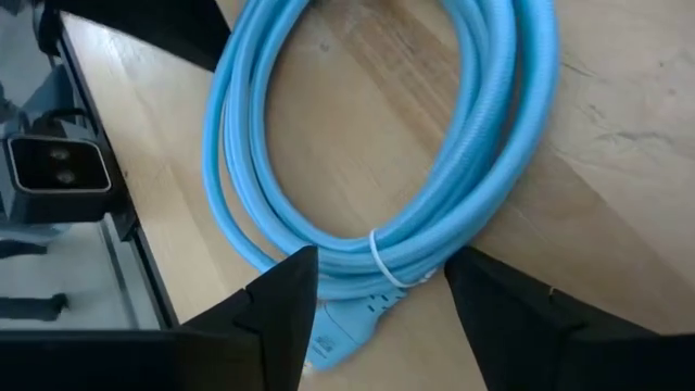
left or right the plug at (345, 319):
left
